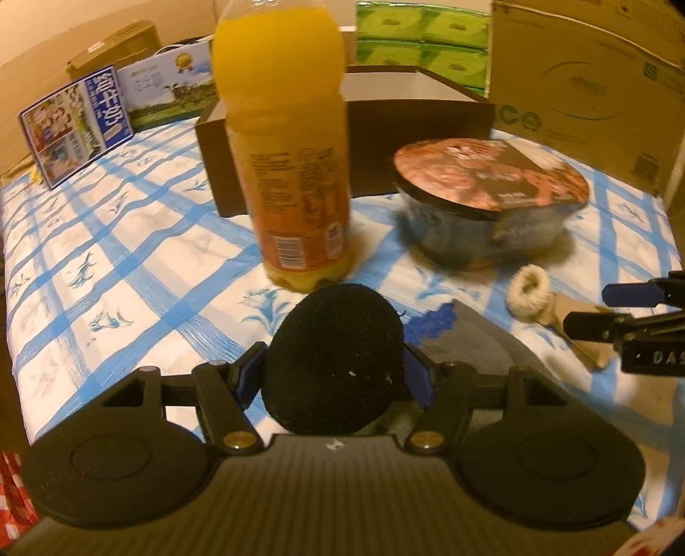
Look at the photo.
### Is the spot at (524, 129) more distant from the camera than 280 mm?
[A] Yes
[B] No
[A] Yes

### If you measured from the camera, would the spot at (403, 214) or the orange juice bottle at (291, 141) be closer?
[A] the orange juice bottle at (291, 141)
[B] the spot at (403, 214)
[A] the orange juice bottle at (291, 141)

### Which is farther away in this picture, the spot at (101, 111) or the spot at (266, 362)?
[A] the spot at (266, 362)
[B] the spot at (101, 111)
[B] the spot at (101, 111)

